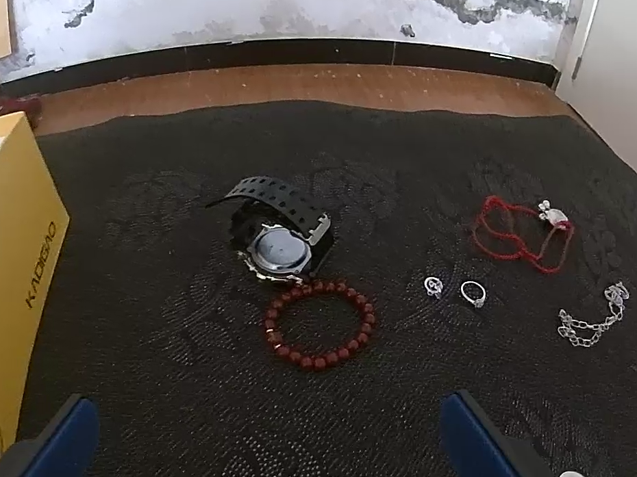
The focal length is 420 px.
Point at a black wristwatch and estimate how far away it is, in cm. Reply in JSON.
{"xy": [272, 250], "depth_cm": 27.3}
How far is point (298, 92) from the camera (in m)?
1.32
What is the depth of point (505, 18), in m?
1.27
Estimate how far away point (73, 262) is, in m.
0.30
